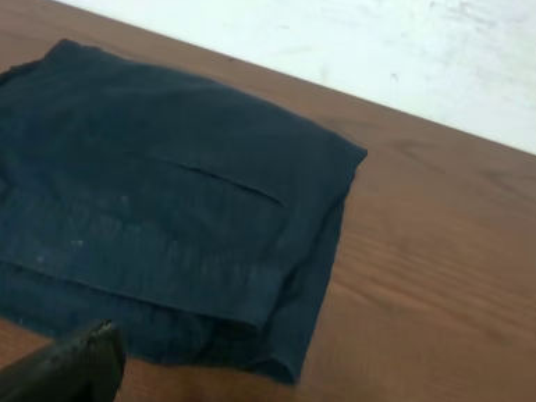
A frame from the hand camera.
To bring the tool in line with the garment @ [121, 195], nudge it left.
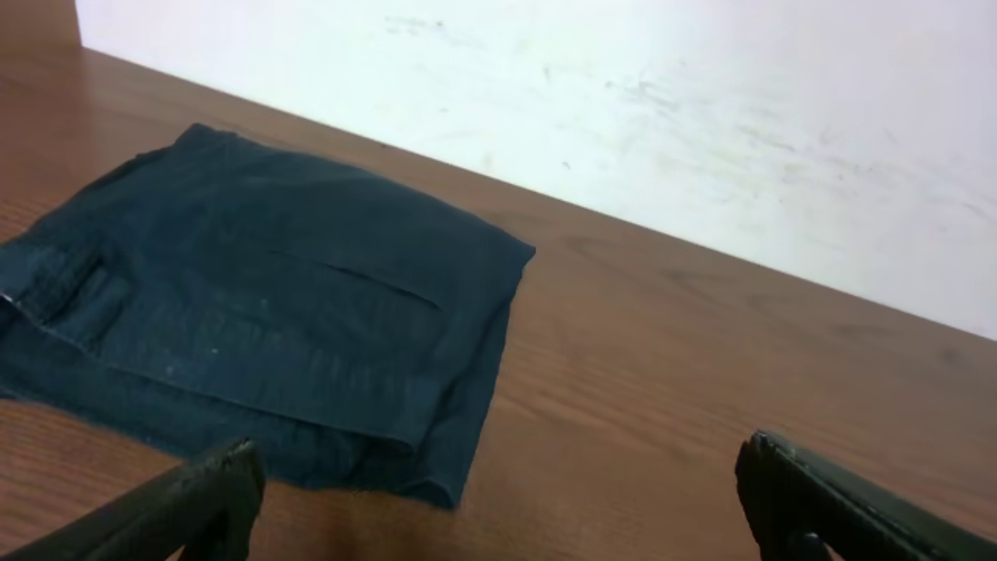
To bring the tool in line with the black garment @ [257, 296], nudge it left.
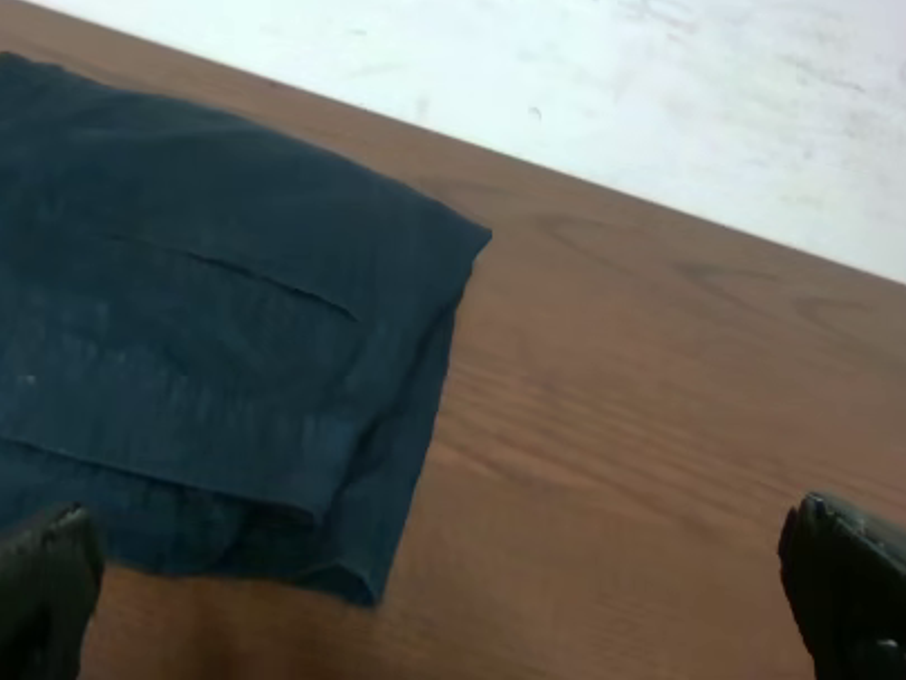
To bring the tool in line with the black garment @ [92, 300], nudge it left.
